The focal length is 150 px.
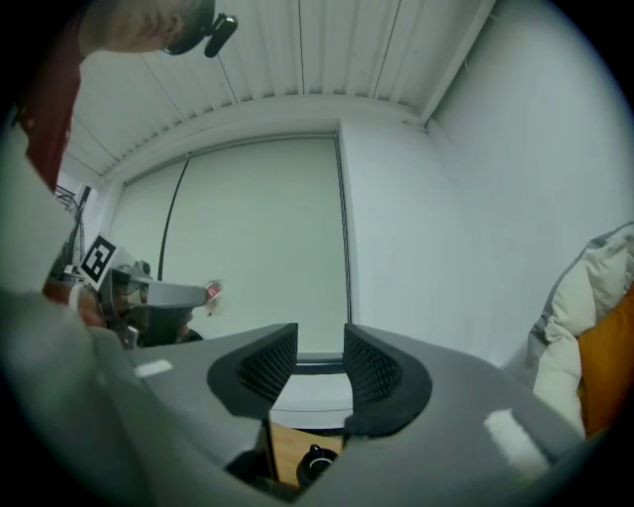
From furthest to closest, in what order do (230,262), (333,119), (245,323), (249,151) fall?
(249,151), (333,119), (230,262), (245,323)

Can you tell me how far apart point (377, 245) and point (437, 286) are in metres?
0.506

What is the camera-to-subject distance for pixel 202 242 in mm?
1089

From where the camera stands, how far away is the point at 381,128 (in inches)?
45.06

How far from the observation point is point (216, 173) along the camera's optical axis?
1249 millimetres

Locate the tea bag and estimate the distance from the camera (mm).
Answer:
(212, 290), 173 mm

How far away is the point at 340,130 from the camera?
1192 mm

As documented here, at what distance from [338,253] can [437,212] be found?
83.3 centimetres

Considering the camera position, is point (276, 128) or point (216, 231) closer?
point (216, 231)

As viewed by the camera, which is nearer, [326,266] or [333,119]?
[326,266]

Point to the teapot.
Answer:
(315, 462)

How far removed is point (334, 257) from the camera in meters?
1.072

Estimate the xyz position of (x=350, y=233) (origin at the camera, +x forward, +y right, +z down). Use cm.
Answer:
(101.8, 22.6, -11.5)

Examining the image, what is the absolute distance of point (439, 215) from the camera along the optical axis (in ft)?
3.066

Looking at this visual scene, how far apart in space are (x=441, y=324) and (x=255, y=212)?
63.00 inches

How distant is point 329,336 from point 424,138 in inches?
81.22

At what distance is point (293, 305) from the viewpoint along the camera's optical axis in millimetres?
994

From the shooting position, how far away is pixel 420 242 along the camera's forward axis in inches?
34.89

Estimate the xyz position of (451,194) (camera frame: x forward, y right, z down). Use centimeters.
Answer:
(98.4, 114.5, -47.4)
